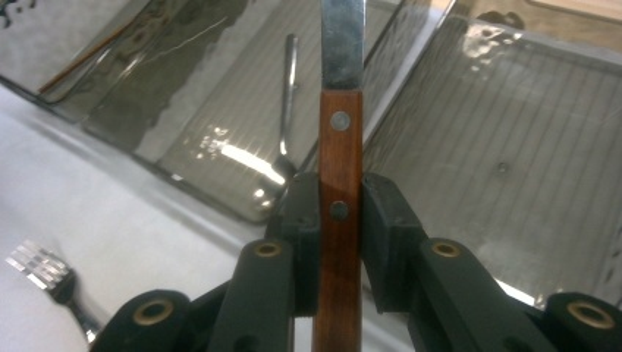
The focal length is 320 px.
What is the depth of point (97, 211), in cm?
27.0
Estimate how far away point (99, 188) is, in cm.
27.9
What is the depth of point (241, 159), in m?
0.267
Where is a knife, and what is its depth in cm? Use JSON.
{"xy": [338, 319], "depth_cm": 8.4}
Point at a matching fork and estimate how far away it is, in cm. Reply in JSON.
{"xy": [44, 267], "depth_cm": 25.6}
